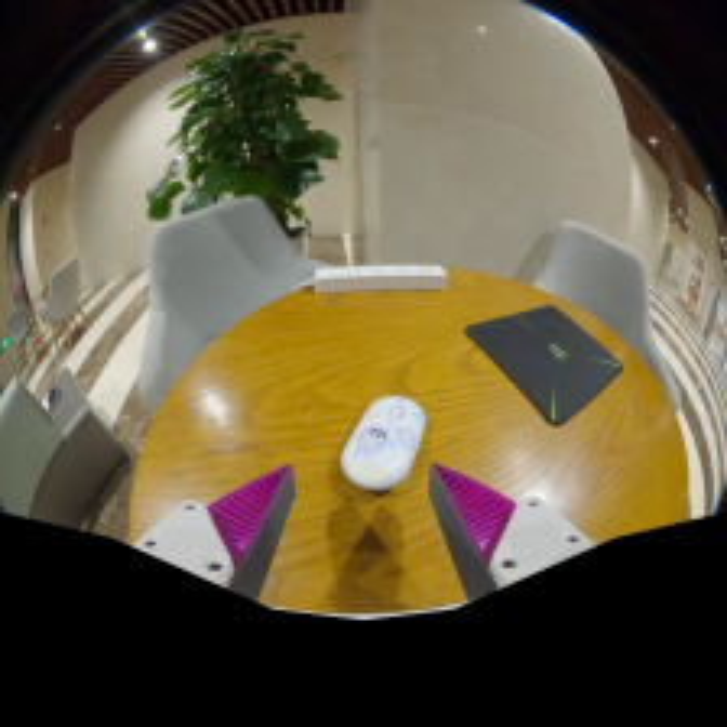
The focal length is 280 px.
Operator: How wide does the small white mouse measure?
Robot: 5.5 centimetres
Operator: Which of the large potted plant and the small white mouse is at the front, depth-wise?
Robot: The small white mouse
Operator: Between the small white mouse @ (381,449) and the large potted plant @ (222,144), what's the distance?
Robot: 141.0 centimetres
